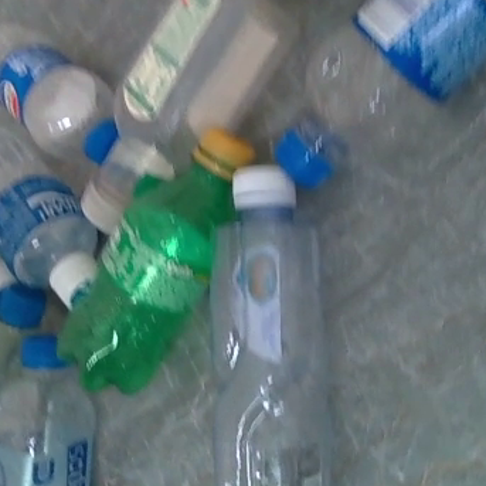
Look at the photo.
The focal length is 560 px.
Suppose you stand behind the camera facing the same way. Which shoulder, right or left, is the bottle at (40, 420) farther from?
right

If a robot misplaced the bottle at (40, 420) onto the yellow cap at (223, 153)'s location, which direction in the image fixes it, right or left?
left

